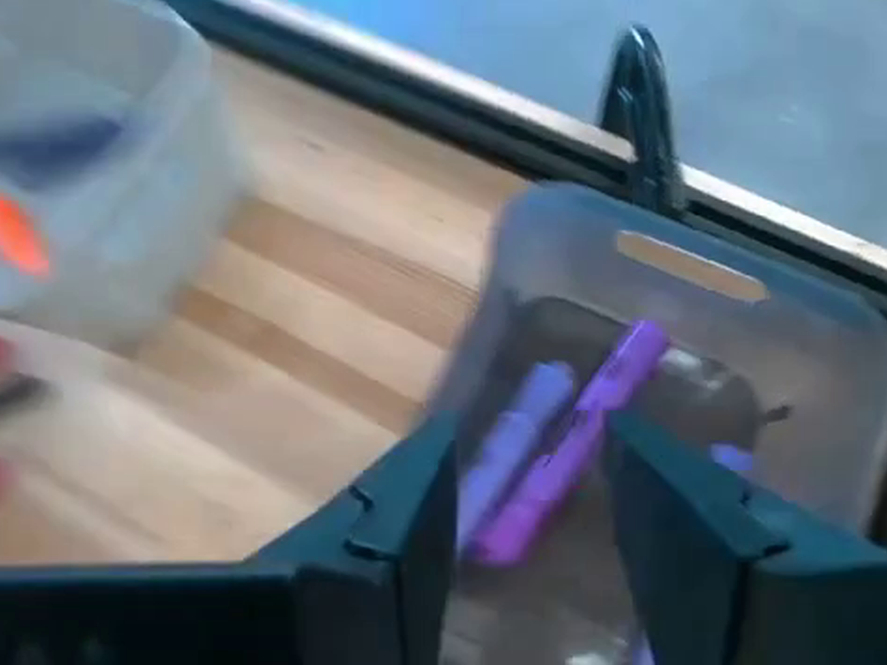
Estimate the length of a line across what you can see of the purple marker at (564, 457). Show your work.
Physical span ≈ 12.1 cm
Endpoints: (489, 562), (658, 328)
Apparent span = √((658 - 489)² + (562 - 328)²) = 289 px
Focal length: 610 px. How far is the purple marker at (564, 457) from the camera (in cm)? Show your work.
Depth = focal length × physical span / apparent span = 610 × 12.1 / 289 = 25.5 cm
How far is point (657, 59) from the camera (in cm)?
26.7
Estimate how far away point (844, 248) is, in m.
0.269
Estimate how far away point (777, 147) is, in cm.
124.7
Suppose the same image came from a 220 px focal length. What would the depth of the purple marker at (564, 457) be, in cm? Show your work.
Depth = focal length × physical span / apparent span = 220 × 12.1 / 289 = 9.2 cm
